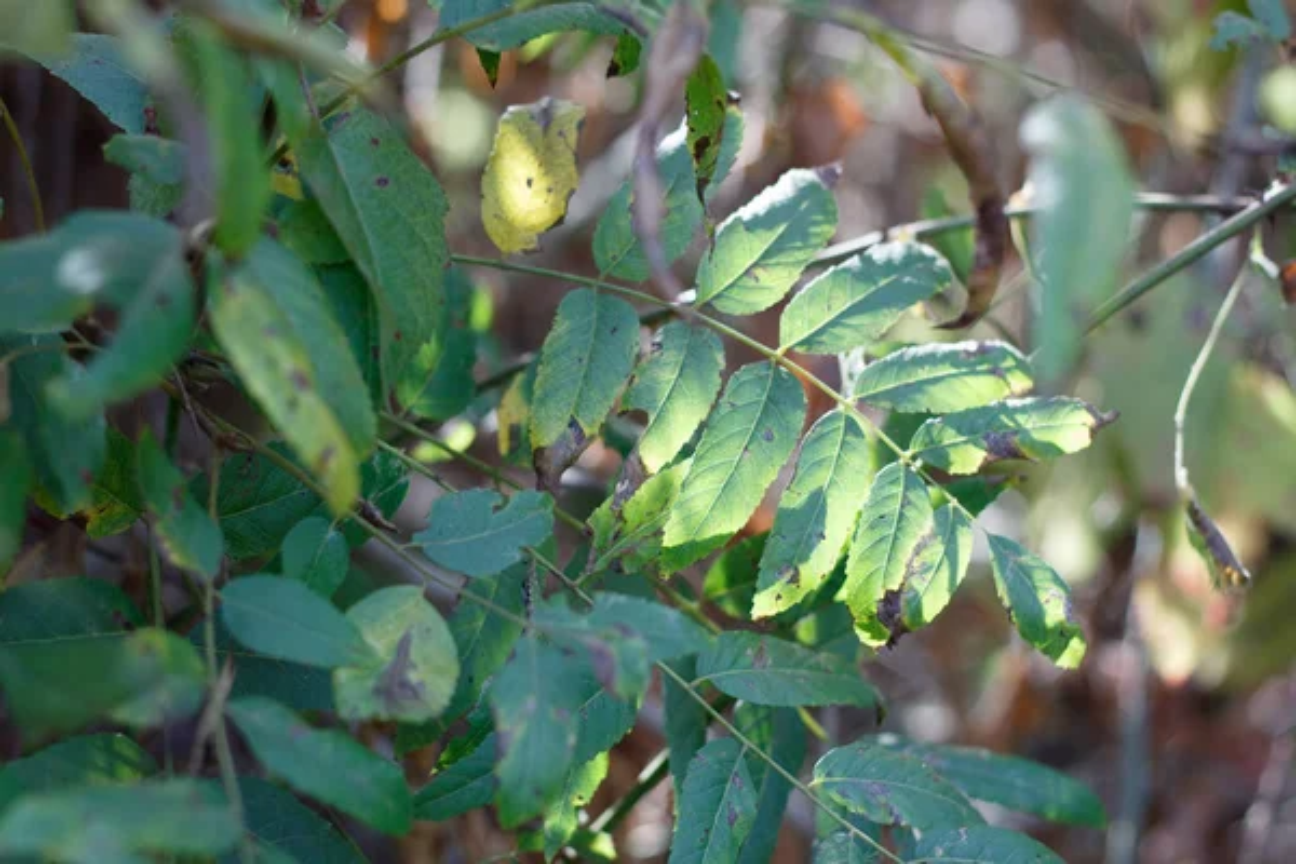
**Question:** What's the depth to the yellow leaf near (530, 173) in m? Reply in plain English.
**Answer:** Maybe 0.427 m.

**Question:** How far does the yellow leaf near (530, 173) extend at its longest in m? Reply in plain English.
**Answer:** 0.035 m.

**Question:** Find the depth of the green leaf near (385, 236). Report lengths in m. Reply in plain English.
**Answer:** About 0.382 m from the camera.

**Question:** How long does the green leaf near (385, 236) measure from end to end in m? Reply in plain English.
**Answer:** Estimated 0.055 m.

